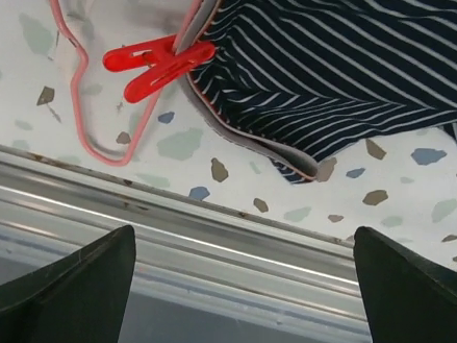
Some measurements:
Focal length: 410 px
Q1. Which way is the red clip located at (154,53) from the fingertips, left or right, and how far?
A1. From here, 3.9 cm to the left.

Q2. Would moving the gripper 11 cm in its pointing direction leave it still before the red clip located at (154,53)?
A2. nope

